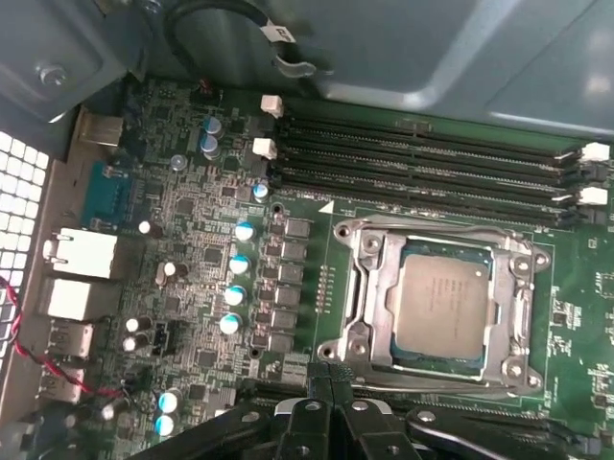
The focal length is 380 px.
> Tell me how far it is between the motherboard at (x=201, y=260) and the cpu at (x=441, y=304). Give it in meters. Leave out the unit.
0.112
> Tell me how far it is between the spot at (x=193, y=371) and the spot at (x=452, y=200). Give it in meters. Leave out the unit.
0.146
> Tell me how far it is between the spot at (x=15, y=187) and the spot at (x=572, y=119). Give it in meters. Leave out the unit.
0.235
> Tell me how far it is between the spot at (x=100, y=56) and the spot at (x=403, y=148). Give it in meters. Leave out the unit.
0.132
> How far away does the spot at (x=193, y=371) sit from the point where this was shot? Give it in meters. Leave out the unit.
0.173
> please estimate depth for the motherboard at (x=201, y=260)
Give it in meters. Leave out the unit.
0.179
